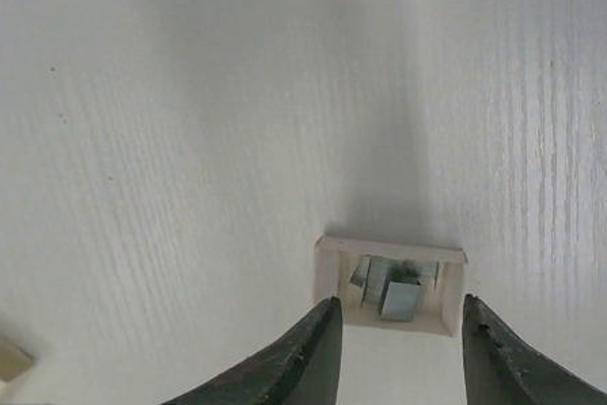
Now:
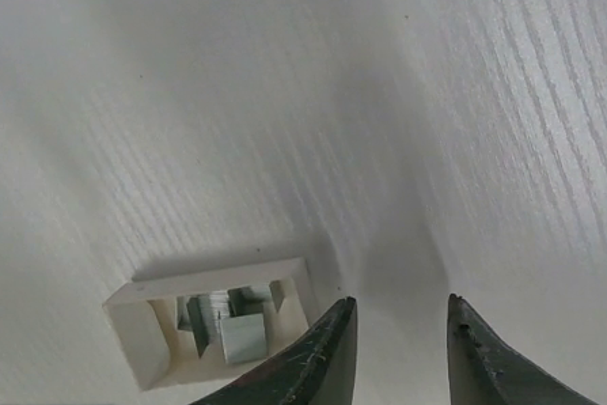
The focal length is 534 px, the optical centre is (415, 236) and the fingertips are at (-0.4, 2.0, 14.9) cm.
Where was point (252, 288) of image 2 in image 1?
[417, 263]
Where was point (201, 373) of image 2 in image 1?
[361, 320]
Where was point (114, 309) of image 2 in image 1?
[317, 252]
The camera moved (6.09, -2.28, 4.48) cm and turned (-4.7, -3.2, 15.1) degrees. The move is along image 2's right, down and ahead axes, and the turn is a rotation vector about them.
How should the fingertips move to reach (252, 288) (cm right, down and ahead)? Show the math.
Match in image 1: (417, 263)
Lens distortion: small
With the camera's turn undone = (417, 263) rotated by (4.7, 3.2, -15.1) degrees = (448, 214)
Disparity in x = 448 − 252 = 196 px
Pixels from centre = 448 − 415 = 33 px
Depth = (focal length × move right − pixels from centre × move ahead) / disparity = (534 × 6.09 − 33 × 4.48) / 196 = (3252.06 − 147.84) / 196 = 3104.22 / 196 = 15.8 cm
Right of the camera = (x − centre x) × depth / focal length = (252 − 415) × 15.8 / 534 = -4.8 cm
Down from the camera = (y − centre y) × depth / focal length = (288 − 236) × 15.8 / 534 = 1.5 cm
From the fingertips = (right, down, depth) − fingertips = (-4.8, 1.5, 15.8) − (-0.4, 2.0, 14.9) = (-4.4, -0.5, 0.9) cm
Between the fingers? maybe
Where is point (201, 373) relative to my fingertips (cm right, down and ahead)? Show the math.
Match in image 1: (361, 320)
Lens distortion: small
With the camera's turn undone = (361, 320) rotated by (4.7, 3.2, -15.1) degrees = (409, 283)
Disparity in x = 409 − 201 = 208 px
Pixels from centre = 409 − 415 = -6 px
Depth = (focal length × move right − pixels from centre × move ahead) / disparity = (534 × 6.09 − (-6) × 4.48) / 208 = (3252.06 − (-26.88)) / 208 = 3278.94 / 208 = 15.8 cm
Right of the camera = (x − centre x) × depth / focal length = (201 − 415) × 15.8 / 534 = -6.3 cm
Down from the camera = (y − centre y) × depth / focal length = (373 − 236) × 15.8 / 534 = 4.1 cm
From the fingertips = (right, down, depth) − fingertips = (-6.3, 4.1, 15.8) − (-0.4, 2.0, 14.9) = (-5.9, 2.1, 0.9) cm
Between the fingers? no
